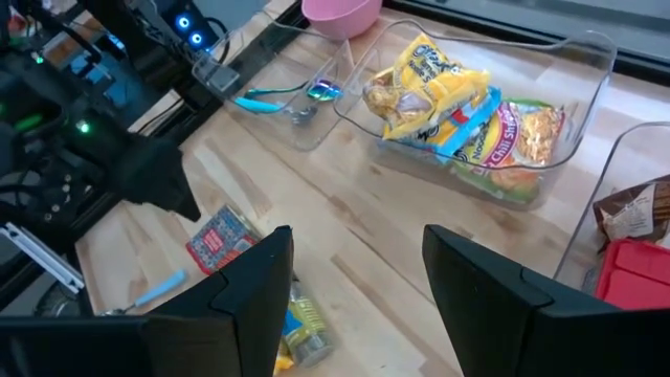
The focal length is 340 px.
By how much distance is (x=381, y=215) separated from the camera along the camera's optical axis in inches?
16.89

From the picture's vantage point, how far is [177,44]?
0.58m

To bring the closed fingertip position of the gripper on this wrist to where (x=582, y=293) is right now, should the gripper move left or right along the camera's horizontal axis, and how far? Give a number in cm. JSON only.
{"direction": "right", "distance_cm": 3.8}

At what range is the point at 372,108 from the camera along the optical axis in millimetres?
412

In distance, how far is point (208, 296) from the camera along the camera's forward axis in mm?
63

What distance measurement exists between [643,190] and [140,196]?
0.39m

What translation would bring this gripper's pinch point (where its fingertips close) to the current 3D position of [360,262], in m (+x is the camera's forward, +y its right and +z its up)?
(0.299, 0.023, -0.071)

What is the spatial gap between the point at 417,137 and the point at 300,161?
0.20m

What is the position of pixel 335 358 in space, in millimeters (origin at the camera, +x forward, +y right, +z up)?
(364, 3, -184)

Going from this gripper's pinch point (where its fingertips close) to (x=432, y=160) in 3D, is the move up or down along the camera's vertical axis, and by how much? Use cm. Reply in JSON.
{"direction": "up", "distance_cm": 4.9}

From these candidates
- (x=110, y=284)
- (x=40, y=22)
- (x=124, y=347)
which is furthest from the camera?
(x=40, y=22)

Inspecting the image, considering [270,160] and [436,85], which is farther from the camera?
[270,160]

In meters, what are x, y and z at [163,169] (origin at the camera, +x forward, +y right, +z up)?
(0.300, -0.150, 0.017)

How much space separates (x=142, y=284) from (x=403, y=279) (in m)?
0.40

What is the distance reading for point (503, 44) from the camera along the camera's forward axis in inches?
19.43

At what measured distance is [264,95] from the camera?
640mm

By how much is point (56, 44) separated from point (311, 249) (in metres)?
1.50

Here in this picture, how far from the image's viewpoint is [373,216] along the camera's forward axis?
43.2cm

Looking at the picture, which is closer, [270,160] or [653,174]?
[653,174]

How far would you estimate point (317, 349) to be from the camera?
0.34 metres

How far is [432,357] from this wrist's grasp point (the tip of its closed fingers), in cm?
28.1

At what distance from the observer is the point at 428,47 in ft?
1.33

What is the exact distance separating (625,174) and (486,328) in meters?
0.39

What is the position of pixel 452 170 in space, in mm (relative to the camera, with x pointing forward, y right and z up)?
(386, 136, 20)

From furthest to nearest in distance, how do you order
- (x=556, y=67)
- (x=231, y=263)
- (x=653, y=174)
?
1. (x=556, y=67)
2. (x=653, y=174)
3. (x=231, y=263)

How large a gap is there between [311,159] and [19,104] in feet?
1.10
